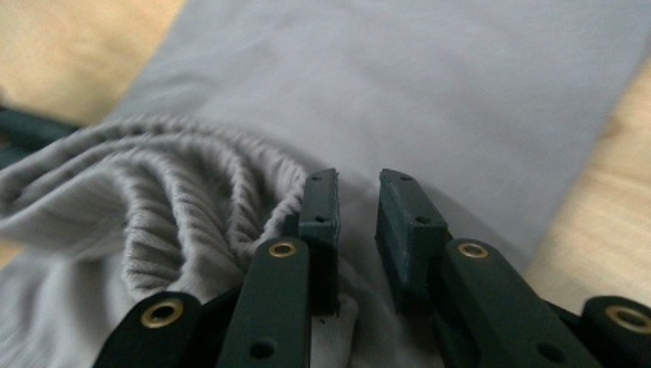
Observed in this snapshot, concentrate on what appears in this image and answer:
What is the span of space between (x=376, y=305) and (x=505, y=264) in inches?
1.48

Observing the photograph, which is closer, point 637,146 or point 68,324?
point 637,146

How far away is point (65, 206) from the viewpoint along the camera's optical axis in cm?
13.2

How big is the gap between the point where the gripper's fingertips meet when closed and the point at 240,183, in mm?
41

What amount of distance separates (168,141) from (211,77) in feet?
0.20

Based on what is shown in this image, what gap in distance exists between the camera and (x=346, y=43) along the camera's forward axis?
16.3 cm

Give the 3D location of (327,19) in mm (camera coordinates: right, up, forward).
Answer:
(2, 87, 175)

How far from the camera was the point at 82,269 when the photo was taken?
0.14 m

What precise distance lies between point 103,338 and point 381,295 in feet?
0.34

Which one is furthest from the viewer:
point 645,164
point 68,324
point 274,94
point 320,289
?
point 274,94

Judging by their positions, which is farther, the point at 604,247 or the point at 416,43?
the point at 416,43

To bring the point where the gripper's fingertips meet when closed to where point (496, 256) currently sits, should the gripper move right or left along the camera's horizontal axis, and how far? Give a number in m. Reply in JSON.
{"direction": "right", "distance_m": 0.026}

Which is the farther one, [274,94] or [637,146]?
[274,94]

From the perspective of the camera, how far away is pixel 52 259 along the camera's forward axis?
15.0 centimetres

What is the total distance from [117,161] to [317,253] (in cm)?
10.1

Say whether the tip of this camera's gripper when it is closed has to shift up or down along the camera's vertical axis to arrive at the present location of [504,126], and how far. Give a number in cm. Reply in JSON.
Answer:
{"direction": "up", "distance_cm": 2.8}

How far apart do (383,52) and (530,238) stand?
3.91 inches

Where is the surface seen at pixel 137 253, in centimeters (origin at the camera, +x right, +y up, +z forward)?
(-6.2, -2.3, 11.0)

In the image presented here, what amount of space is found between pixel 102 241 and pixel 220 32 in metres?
0.13

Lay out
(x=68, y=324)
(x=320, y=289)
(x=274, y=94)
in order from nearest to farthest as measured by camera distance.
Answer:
1. (x=320, y=289)
2. (x=68, y=324)
3. (x=274, y=94)

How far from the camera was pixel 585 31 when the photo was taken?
0.13 meters

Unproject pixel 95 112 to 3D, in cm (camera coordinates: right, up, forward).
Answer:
(-14.5, 4.5, 21.0)

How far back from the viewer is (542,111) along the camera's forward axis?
0.391ft

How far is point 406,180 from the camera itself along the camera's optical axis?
94 millimetres

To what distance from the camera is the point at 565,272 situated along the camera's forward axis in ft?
0.32

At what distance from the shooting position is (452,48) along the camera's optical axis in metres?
0.14

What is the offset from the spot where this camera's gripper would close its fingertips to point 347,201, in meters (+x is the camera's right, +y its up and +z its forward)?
(-0.001, 0.000, 0.001)
